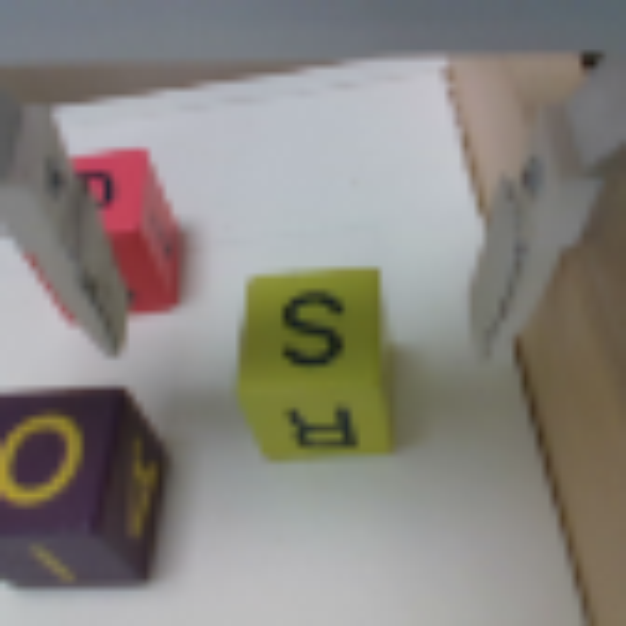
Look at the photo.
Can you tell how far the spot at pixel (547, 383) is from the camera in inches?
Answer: 7.1 in
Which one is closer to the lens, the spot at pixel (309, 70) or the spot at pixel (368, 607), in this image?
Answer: the spot at pixel (368, 607)
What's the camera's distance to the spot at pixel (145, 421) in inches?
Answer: 7.6 in
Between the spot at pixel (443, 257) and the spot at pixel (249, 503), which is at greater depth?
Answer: the spot at pixel (443, 257)
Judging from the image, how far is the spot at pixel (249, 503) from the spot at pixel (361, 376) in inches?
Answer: 2.0 in
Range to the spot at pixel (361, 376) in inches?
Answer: 6.8 in
